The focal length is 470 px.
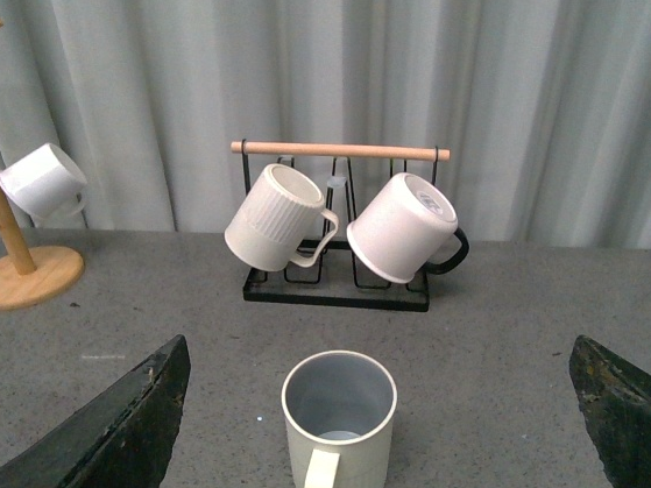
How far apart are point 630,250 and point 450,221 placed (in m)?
0.38

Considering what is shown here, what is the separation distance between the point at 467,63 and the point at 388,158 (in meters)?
0.17

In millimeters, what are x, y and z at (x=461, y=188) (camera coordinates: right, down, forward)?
(207, -85, 700)

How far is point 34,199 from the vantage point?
0.54m

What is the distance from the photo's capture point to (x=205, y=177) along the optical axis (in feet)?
2.24

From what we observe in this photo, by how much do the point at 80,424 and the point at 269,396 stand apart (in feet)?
1.29

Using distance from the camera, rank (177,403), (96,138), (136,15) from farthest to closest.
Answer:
1. (96,138)
2. (136,15)
3. (177,403)

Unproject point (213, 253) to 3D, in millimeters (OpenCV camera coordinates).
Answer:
(-160, 13, 669)

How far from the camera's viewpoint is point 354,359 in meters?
0.36

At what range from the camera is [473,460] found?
38.4cm

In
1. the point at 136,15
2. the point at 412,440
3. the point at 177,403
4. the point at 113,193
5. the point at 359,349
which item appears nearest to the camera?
the point at 177,403

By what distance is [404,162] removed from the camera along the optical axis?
54.9cm

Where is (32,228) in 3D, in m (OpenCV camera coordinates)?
(-0.465, -0.024, 0.735)

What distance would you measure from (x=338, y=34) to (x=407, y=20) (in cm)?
9.1

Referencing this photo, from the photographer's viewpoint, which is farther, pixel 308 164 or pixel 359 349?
pixel 308 164

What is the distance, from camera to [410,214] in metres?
0.46

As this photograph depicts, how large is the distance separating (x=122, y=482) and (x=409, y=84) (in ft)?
2.00

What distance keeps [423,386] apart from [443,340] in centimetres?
7.3

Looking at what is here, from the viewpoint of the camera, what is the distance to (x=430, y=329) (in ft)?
1.73

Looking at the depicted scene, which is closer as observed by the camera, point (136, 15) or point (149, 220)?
point (136, 15)

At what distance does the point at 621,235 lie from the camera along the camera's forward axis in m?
0.69

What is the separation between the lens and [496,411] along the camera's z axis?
0.42 meters

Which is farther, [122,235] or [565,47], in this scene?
[122,235]
